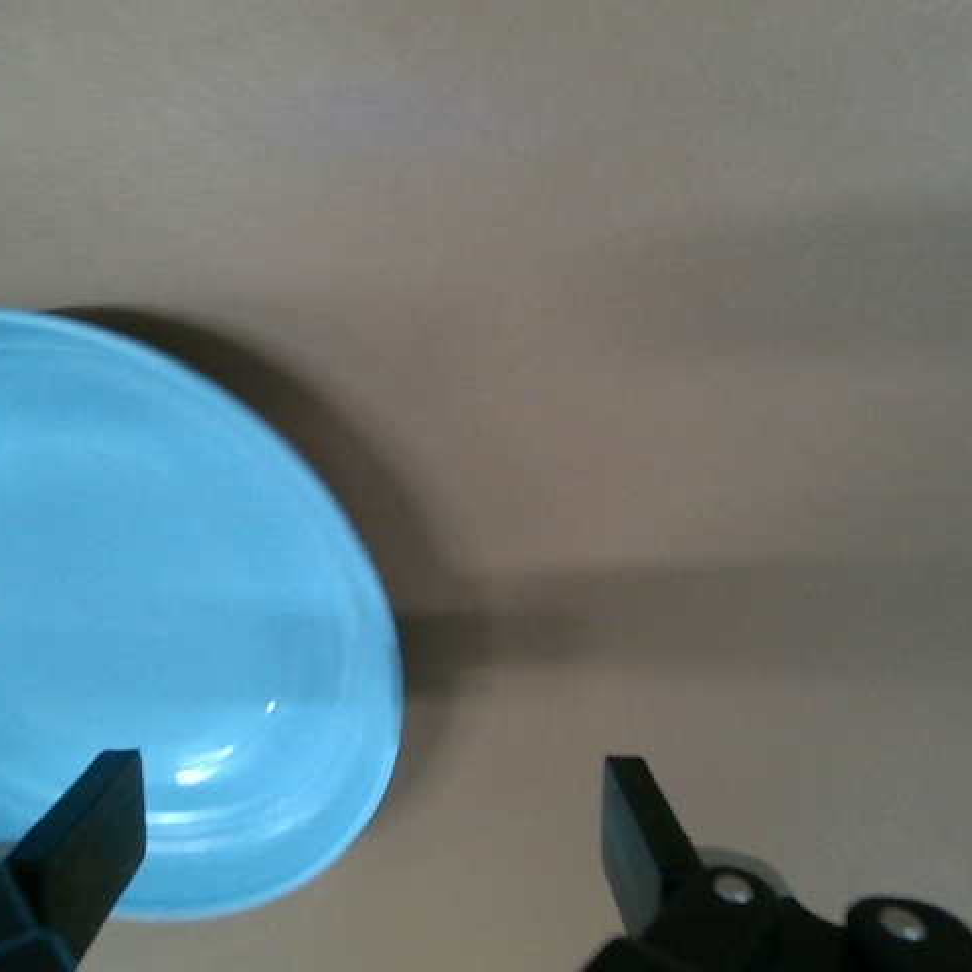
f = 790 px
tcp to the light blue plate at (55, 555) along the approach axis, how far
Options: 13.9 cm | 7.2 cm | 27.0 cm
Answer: 7.2 cm
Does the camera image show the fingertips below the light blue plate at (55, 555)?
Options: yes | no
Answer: yes
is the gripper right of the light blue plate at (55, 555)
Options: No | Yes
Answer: Yes
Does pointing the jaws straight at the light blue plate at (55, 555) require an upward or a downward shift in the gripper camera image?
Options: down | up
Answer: up
